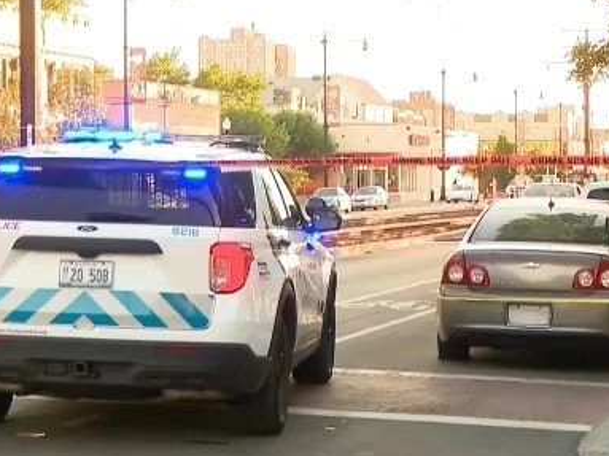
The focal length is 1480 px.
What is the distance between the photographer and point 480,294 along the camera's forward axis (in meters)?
12.2

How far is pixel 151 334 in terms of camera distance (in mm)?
8557

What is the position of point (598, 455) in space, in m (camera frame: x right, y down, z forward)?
(1.76, 1.36, 8.81)

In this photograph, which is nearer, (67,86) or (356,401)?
(356,401)

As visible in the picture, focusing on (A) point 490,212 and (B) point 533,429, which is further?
(A) point 490,212

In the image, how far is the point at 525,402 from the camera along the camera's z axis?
10770 mm

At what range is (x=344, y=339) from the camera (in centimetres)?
1505

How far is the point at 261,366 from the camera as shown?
876 centimetres

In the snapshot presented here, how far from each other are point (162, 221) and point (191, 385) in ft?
3.20

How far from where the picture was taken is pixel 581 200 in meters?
13.5

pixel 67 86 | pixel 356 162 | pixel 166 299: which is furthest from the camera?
pixel 67 86

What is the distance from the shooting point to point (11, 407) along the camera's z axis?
10307mm

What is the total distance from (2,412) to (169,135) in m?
2.19

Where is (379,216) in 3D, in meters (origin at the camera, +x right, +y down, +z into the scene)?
(2.91, -0.43, 57.63)

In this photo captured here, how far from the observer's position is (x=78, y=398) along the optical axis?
8.88 metres

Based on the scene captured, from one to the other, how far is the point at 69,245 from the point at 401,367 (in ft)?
15.2

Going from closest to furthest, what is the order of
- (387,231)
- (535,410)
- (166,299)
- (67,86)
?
(166,299) → (535,410) → (387,231) → (67,86)

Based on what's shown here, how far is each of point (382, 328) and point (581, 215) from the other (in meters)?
3.71

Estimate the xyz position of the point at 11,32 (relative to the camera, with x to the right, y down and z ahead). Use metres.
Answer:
(-11.46, -7.66, 58.57)

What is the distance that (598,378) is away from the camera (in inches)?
477

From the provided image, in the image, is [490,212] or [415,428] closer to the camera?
[415,428]

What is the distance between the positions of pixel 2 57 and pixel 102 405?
49.6 m

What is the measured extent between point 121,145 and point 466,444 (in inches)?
111
